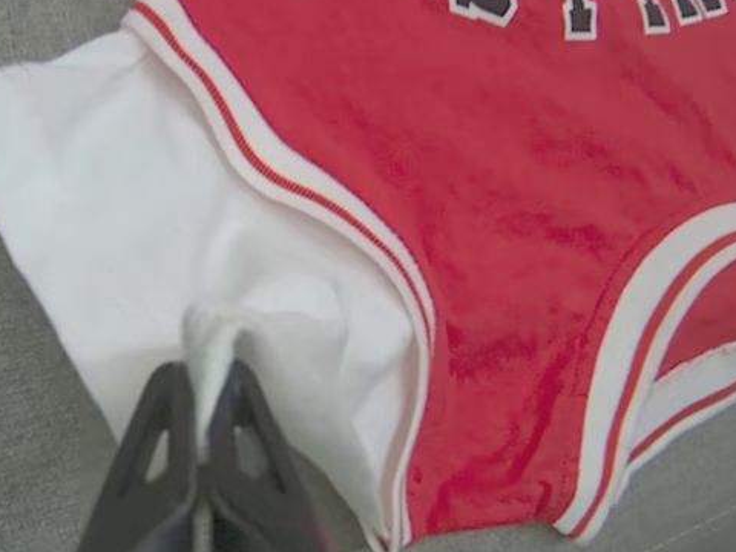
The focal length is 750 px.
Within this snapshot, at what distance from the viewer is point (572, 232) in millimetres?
244

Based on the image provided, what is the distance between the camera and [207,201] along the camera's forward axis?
6.98 inches

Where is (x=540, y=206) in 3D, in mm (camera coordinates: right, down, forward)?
(48, -20, 239)

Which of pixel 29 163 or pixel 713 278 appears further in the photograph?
pixel 713 278

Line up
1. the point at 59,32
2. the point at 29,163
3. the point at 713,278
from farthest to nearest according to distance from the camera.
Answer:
the point at 713,278 → the point at 59,32 → the point at 29,163

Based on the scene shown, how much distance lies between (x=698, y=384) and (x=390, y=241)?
124 mm

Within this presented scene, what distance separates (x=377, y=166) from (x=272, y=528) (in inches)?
5.89

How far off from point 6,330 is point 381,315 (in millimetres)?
89

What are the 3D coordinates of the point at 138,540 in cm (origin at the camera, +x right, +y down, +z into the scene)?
(-2.2, 2.6, 6.9)

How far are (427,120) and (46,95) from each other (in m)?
0.11

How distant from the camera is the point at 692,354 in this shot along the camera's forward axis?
0.26 metres

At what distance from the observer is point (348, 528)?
0.19 metres

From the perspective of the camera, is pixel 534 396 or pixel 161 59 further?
pixel 534 396

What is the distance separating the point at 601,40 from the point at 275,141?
126mm

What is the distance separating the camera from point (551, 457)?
0.719ft

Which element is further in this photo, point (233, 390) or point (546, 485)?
point (546, 485)

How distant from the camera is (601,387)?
234 millimetres

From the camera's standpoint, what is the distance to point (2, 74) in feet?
0.51

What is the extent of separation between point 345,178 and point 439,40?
59 millimetres

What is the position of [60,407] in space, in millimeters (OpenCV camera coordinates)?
(-70, 30, 160)

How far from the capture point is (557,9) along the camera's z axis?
0.26 m

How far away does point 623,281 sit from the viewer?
24.9cm

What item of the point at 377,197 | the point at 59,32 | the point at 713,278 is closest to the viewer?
the point at 59,32
